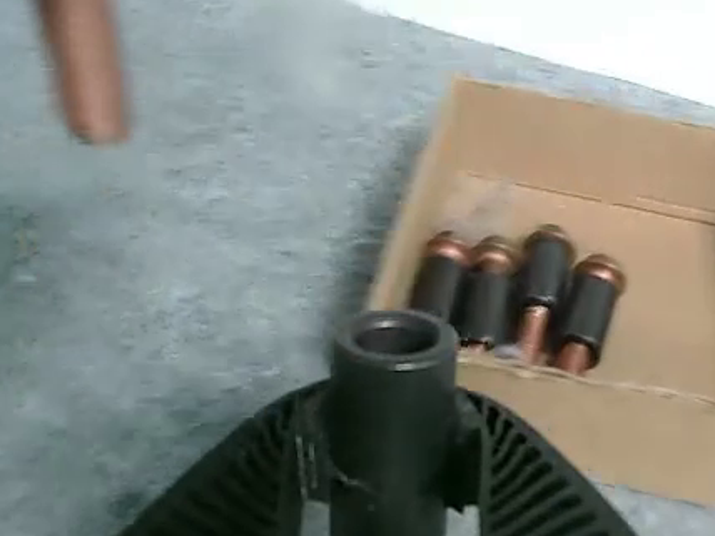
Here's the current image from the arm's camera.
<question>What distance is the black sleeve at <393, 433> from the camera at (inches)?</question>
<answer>4 inches</answer>
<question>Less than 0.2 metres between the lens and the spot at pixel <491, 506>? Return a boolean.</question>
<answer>true</answer>
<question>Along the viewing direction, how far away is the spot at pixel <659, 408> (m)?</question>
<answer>0.20 metres</answer>
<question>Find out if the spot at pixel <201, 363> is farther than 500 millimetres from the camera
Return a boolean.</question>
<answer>false</answer>
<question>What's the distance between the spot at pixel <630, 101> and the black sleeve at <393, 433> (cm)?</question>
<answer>37 centimetres</answer>
